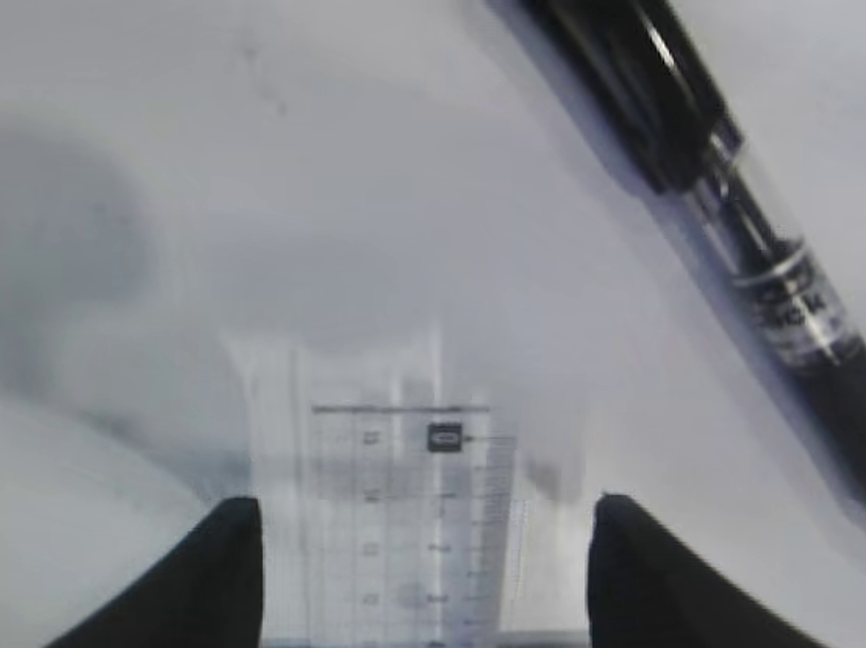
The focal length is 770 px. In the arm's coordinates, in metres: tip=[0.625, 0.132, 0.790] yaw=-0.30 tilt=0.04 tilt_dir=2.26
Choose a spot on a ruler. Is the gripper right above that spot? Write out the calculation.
Ruler: pixel (411, 531)
Spot straight below the gripper: (428, 503)
Gap right in the image: about -0.002 m
Gap up in the image: about -0.006 m
Image right, in the arm's axes = (cos(yaw), sin(yaw)) = (cos(-0.30), sin(-0.30)) = (0.955, -0.296)
Image up, in the arm's axes = (-sin(yaw), cos(yaw)) = (0.296, 0.955)
Move = gap right * image right + gap up * image up = -0.002 * (0.955, -0.296) + (-0.006) * (0.296, 0.955) = (-0.004, -0.005) m
Goal = tip + move = (0.625, 0.132) + (-0.004, -0.005) = (0.621, 0.127) m
Distance to move = sqrt((-0.004)^2 + (-0.005)^2) = 0.006 m
Lined up (within 0.02 m)? 0.006 < 0.02, so yes
